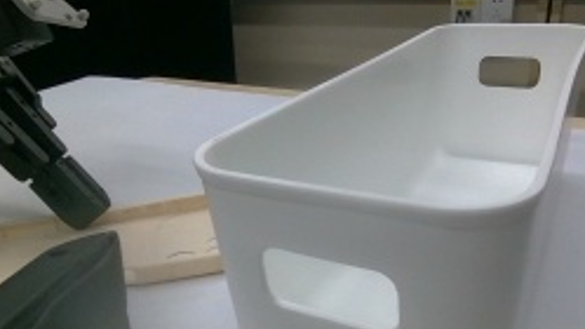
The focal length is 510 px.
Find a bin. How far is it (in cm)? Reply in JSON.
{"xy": [414, 226], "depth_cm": 11.5}
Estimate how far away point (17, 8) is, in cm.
27.1
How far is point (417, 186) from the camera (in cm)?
33.7
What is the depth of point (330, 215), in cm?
12.4
